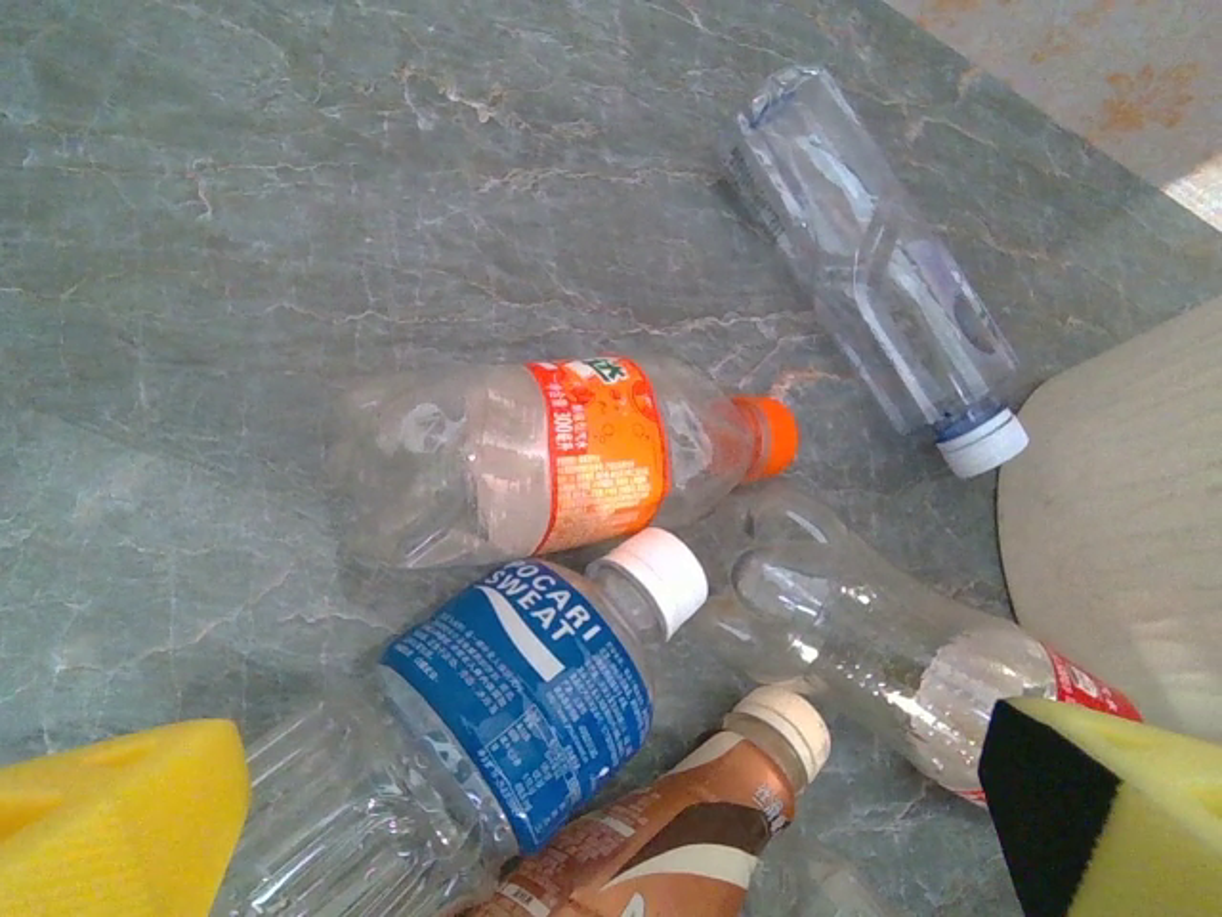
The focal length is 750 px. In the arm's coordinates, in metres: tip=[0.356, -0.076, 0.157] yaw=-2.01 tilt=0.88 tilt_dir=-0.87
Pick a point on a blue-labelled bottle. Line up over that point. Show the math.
Blue-labelled bottle: pixel (535, 698)
Where the gripper would land: (444, 729)
Gap right in the image: about 0.020 m
Gap up in the image: about 0.007 m
Image right, in the arm's axes = (cos(yaw), sin(yaw)) = (cos(-2.01), sin(-2.01)) = (-0.425, -0.905)
Image up, in the arm's axes = (-sin(yaw), cos(yaw)) = (0.905, -0.425)
Move = gap right * image right + gap up * image up = 0.020 * (-0.425, -0.905) + 0.007 * (0.905, -0.425) = (-0.002, -0.021) m
Target = tip + move = (0.356, -0.076) + (-0.002, -0.021) = (0.354, -0.097) m
Distance to move = sqrt((-0.002)^2 + (-0.021)^2) = 0.021 m
Lined up before moving (within 0.02 m)? 0.021 >= 0.02, so no
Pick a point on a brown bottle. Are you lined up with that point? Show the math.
Brown bottle: pixel (707, 822)
Where the gripper would land: (444, 729)
Gap right in the image: about 0.078 m
Gap up in the image: about -0.025 m
Image right, in the arm's axes = (cos(yaw), sin(yaw)) = (cos(-2.01), sin(-2.01)) = (-0.425, -0.905)
Image up, in the arm's axes = (-sin(yaw), cos(yaw)) = (0.905, -0.425)
Move = gap right * image right + gap up * image up = 0.078 * (-0.425, -0.905) + (-0.025) * (0.905, -0.425) = (-0.056, -0.060) m
Target = tip + move = (0.356, -0.076) + (-0.056, -0.060) = (0.300, -0.136) m
Distance to move = sqrt((-0.056)^2 + (-0.060)^2) = 0.082 m
Lined up (within 0.02 m)? 0.082 >= 0.02, so no
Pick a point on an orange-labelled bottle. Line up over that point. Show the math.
Orange-labelled bottle: pixel (573, 459)
Where the gripper would land: (444, 729)
Gap right in the image: about 0.033 m
Gap up in the image: about 0.069 m
Image right, in the arm's axes = (cos(yaw), sin(yaw)) = (cos(-2.01), sin(-2.01)) = (-0.425, -0.905)
Image up, in the arm's axes = (-sin(yaw), cos(yaw)) = (0.905, -0.425)
Move = gap right * image right + gap up * image up = 0.033 * (-0.425, -0.905) + 0.069 * (0.905, -0.425) = (0.048, -0.059) m
Target = tip + move = (0.356, -0.076) + (0.048, -0.059) = (0.404, -0.135) m
Distance to move = sqrt(0.048^2 + (-0.059)^2) = 0.076 m
Lined up before moving (within 0.02 m)? 0.076 >= 0.02, so no
